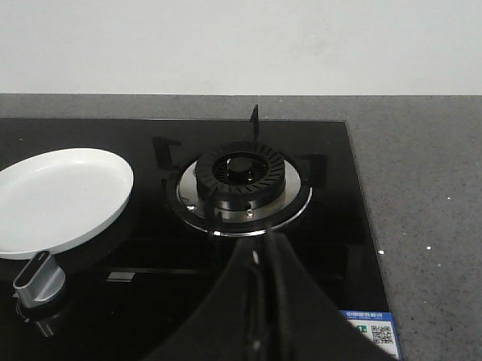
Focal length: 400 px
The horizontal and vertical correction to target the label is 96 millimetres right and 178 millimetres down.
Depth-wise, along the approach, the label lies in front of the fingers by 169 millimetres.
